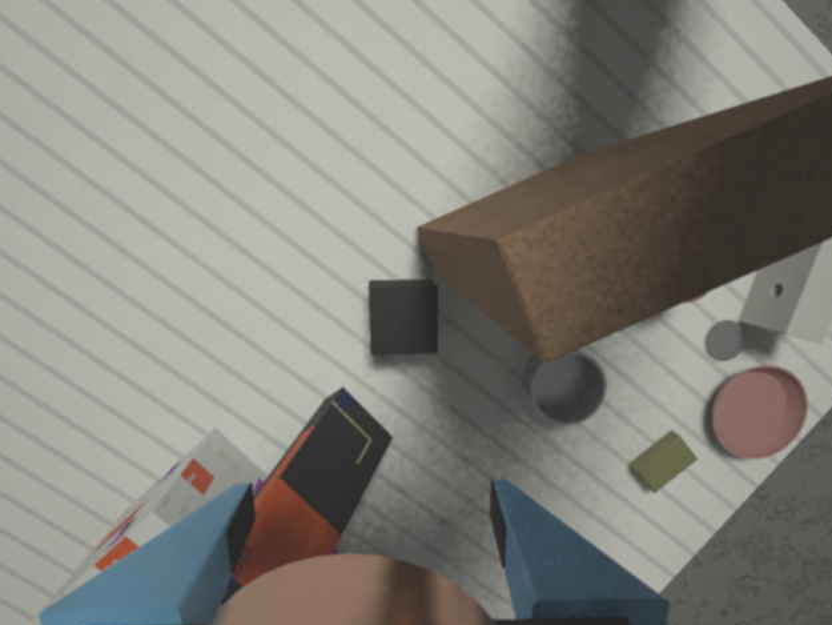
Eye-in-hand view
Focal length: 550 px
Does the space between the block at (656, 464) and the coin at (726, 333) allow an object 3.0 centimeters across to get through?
yes
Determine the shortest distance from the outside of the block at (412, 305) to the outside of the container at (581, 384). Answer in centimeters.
5.9
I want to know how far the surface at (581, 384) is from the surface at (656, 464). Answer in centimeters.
6.8
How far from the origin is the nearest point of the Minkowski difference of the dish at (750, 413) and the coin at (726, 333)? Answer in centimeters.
0.9
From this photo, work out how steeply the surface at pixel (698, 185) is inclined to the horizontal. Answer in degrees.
0
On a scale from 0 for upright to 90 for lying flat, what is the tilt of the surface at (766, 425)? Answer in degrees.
89
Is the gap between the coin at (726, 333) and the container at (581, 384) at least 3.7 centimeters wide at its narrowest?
yes
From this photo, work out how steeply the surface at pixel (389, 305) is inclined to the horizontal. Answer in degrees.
0
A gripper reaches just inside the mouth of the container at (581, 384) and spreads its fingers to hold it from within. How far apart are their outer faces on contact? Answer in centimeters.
4.0
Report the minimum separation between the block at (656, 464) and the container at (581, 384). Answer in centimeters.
5.4
